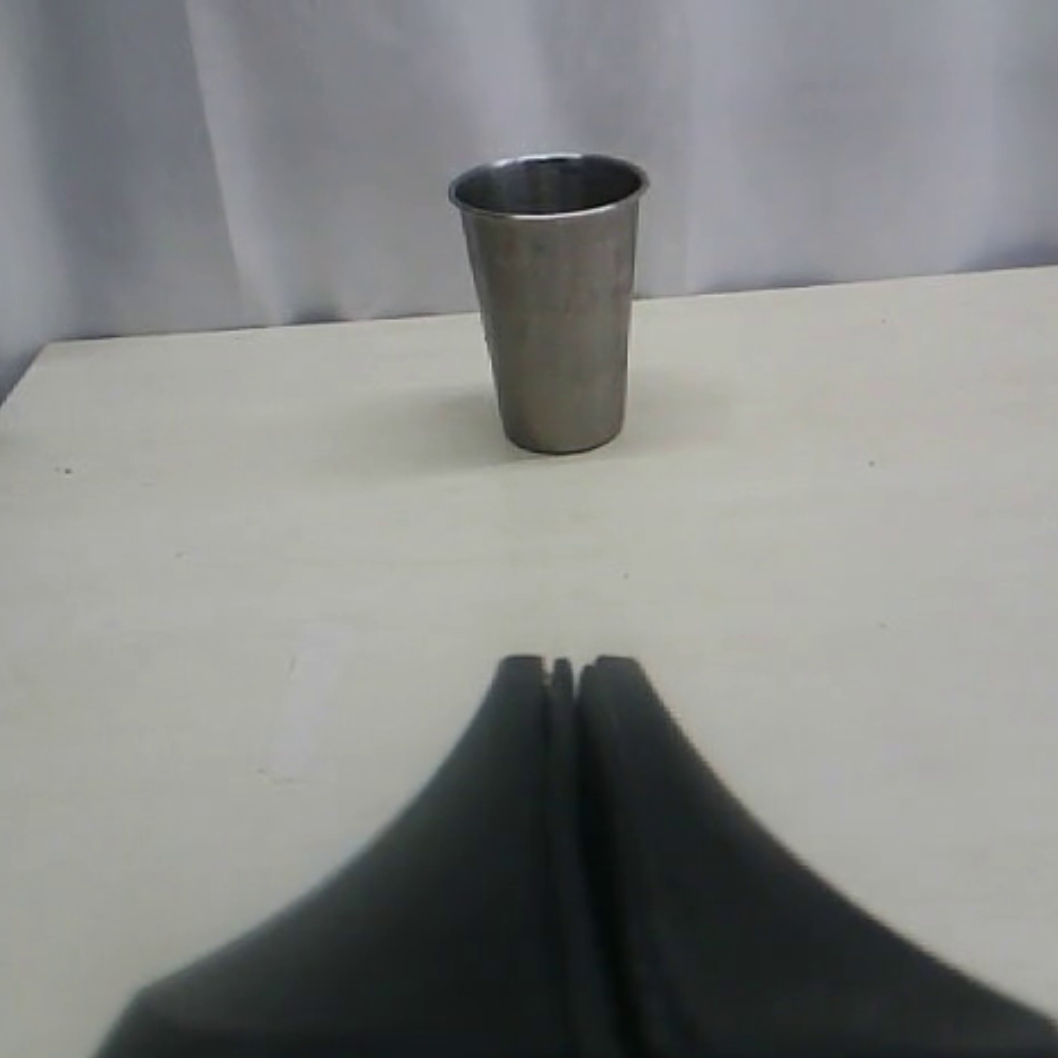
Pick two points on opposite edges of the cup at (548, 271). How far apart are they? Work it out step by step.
Real span ≈ 14.1 cm
Opposite edges: (548, 155), (548, 451)
Span in the image = 451 - 155 = 296 px
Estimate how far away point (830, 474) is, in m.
0.501
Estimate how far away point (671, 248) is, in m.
0.666
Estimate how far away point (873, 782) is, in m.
0.346
